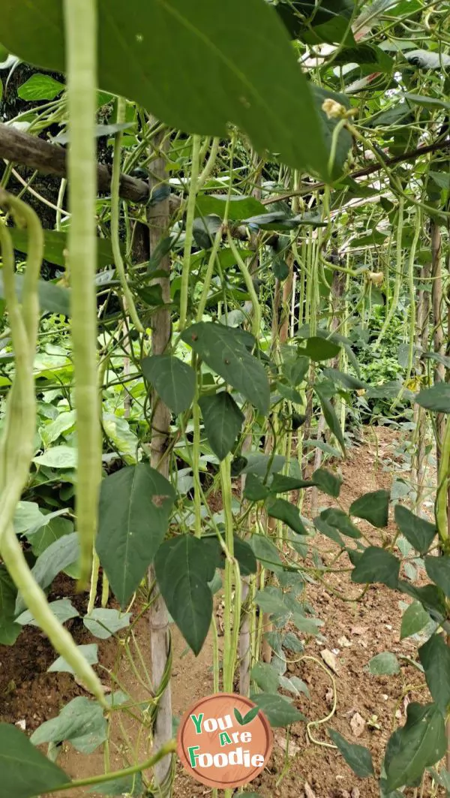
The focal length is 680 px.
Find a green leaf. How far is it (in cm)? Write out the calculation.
Pixel: (133, 525)
Edge pixels: (120, 603), (144, 463)
Size in pixels = sqrt((144 - 120)**2 + (603 - 463)**2) = 142 px
Real size ~ 11.5 cm
Depth = focal length * real size / size in pixels = 680 * 11.5 / 142 = 55.1 cm
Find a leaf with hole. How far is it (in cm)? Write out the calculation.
Pixel: (187, 585)
Edge pixels: (180, 535), (196, 654)
Size in pixels = sqrt((196 - 180)**2 + (654 - 535)**2) = 120 px
Real size ~ 10.0 cm
Depth = focal length * real size / size in pixels = 680 * 10.0 / 120 = 56.7 cm
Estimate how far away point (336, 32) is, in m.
0.69
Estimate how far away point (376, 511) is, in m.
0.78
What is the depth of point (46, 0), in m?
0.37
